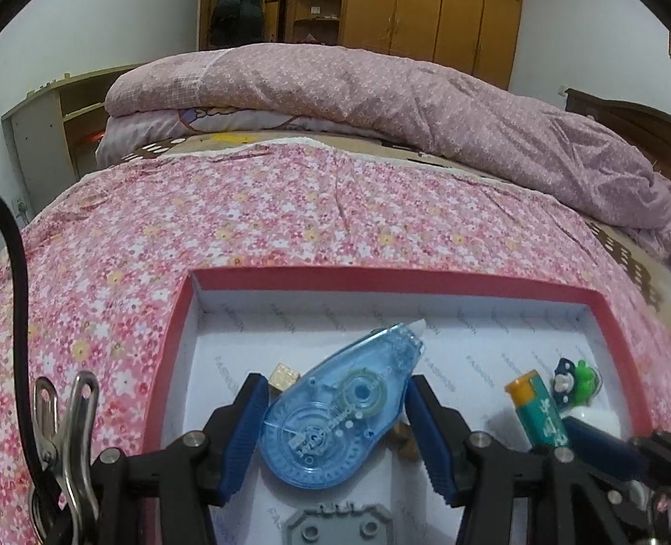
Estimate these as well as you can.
Input: does the camera sit more than 0.11 meters from the point at (124, 199)
(a) No
(b) Yes
Output: (b) Yes
Input: does the camera sit more than 0.066 meters from the point at (93, 296)
(a) Yes
(b) No
Output: (a) Yes
Input: does the camera sit more than 0.047 meters from the point at (342, 362)
(a) No
(b) Yes
Output: (b) Yes
